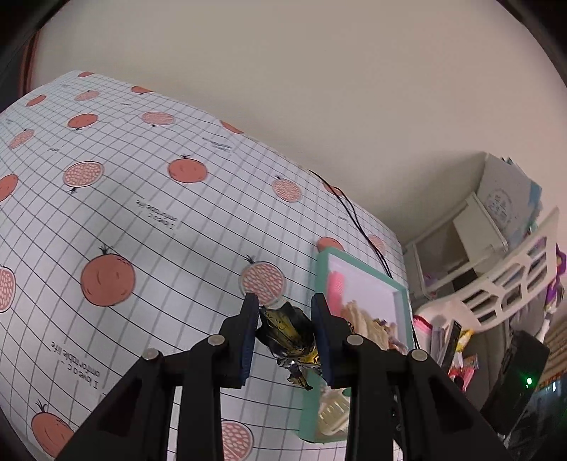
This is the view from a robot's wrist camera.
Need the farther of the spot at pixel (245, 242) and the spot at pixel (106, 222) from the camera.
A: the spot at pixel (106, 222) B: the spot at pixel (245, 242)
B
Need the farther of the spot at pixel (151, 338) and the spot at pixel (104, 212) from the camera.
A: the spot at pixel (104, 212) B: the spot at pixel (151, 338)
A
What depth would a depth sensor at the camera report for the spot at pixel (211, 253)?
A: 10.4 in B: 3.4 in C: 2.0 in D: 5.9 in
A
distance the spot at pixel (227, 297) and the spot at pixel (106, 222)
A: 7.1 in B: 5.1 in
A
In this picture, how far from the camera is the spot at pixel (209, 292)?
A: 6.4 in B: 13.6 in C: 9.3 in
C
